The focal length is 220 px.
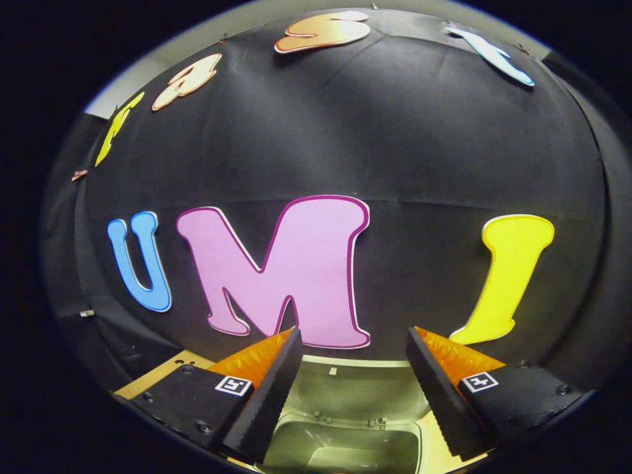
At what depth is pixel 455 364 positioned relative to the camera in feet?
0.230

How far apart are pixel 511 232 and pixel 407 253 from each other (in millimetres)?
161

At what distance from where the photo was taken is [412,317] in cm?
26.4

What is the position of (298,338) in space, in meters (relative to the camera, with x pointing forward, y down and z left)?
(0.134, 0.081, 0.015)

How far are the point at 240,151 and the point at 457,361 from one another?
14.13 inches

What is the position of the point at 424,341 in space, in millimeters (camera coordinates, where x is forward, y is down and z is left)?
(105, 75, -66)

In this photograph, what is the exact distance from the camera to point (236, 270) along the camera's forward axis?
0.312 meters

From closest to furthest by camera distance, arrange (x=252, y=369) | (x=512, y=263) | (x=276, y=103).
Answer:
1. (x=252, y=369)
2. (x=512, y=263)
3. (x=276, y=103)

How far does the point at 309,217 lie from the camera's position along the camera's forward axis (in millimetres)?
269

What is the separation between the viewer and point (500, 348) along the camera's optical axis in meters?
0.236

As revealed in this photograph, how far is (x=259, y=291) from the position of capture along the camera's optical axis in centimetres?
31.0

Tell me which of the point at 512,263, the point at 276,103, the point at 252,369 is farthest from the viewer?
the point at 276,103

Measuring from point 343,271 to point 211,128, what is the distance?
35.1 centimetres

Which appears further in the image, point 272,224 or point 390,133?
point 272,224

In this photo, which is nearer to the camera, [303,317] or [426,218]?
[426,218]

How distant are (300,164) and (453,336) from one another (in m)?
0.380

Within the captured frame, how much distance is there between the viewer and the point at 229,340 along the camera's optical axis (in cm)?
37.9

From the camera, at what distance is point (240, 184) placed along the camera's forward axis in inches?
11.44

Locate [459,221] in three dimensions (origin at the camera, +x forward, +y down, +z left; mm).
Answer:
(224, -24, -180)

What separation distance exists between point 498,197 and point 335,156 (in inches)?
9.08

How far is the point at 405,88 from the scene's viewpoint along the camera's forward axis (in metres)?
0.214

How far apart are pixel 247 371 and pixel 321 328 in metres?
0.236

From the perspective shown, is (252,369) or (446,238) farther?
(446,238)
